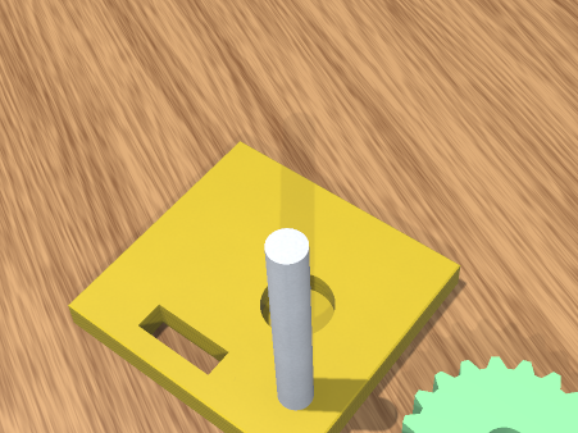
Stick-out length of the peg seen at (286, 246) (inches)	2.7
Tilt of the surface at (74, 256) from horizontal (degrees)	0
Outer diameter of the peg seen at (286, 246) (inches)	0.4
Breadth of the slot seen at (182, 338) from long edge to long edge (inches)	0.4
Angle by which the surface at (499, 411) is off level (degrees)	0
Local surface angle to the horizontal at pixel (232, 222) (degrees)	0
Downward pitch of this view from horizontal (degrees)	52
